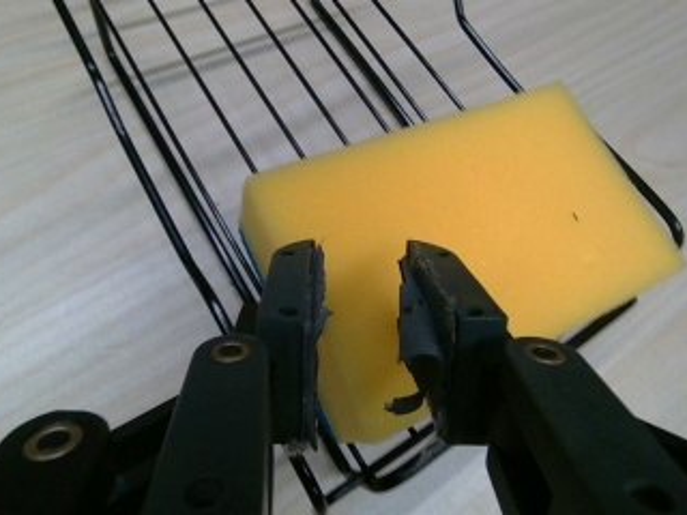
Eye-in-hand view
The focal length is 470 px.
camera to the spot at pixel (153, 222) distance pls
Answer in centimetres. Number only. 17.5
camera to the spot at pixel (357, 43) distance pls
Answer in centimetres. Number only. 23.6
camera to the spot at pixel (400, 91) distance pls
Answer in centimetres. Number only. 22.9
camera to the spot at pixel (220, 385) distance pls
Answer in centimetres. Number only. 6.3
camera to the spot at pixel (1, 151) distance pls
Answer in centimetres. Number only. 17.1
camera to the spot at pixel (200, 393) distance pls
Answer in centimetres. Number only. 6.1
